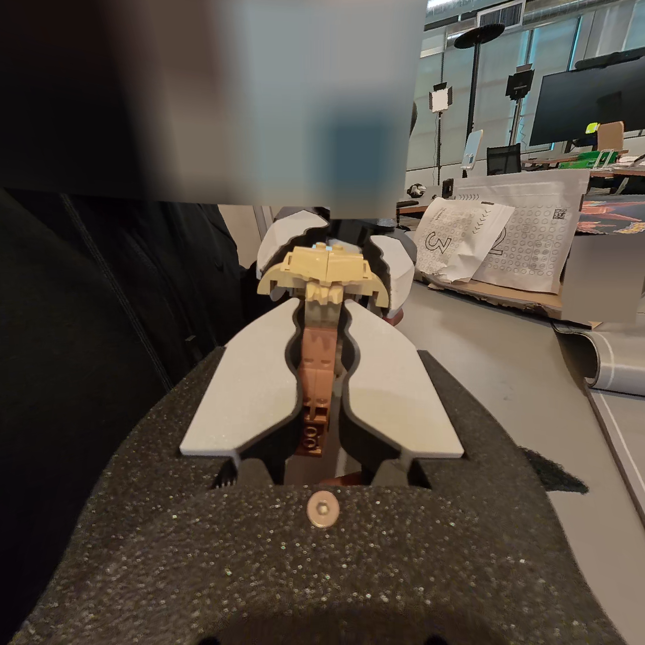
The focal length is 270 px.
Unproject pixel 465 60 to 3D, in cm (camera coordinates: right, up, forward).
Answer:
(240.5, 439.6, 454.3)

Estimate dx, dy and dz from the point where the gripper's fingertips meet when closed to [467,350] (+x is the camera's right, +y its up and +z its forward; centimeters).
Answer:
(14.9, -3.9, 13.4)

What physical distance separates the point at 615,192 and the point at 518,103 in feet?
7.232

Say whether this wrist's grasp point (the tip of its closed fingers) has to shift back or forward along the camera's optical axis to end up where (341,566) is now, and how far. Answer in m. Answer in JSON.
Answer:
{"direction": "back", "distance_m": 0.101}

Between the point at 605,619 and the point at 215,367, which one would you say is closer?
the point at 605,619

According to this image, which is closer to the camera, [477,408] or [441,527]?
[441,527]

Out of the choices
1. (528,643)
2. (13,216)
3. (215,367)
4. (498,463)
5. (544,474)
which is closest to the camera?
(528,643)

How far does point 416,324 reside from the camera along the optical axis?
337 mm

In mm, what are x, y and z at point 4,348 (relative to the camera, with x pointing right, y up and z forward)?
(-151, -12, 128)

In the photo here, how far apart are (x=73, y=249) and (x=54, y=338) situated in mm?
57

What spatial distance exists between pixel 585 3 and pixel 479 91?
1.477 meters

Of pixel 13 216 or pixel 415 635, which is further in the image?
pixel 13 216

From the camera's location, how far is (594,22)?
13.228ft

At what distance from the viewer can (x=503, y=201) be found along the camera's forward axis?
1.170ft

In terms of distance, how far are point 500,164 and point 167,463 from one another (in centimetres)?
458.5

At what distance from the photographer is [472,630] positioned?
38 millimetres

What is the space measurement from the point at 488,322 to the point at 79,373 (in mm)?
372

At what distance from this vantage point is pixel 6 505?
0.129 meters

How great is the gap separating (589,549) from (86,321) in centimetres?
29.5

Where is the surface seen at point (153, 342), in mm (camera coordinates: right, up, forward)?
(-126, -15, 203)

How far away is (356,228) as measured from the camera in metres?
0.220

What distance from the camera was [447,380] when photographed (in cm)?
8.3

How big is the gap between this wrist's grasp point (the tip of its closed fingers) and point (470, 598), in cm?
11.8

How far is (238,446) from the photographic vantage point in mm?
64

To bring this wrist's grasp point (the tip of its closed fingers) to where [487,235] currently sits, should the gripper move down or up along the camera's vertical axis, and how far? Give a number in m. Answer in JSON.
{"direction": "up", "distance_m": 0.109}

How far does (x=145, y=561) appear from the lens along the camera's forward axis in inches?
1.69

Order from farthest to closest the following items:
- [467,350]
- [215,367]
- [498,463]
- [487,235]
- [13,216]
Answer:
1. [487,235]
2. [467,350]
3. [13,216]
4. [215,367]
5. [498,463]
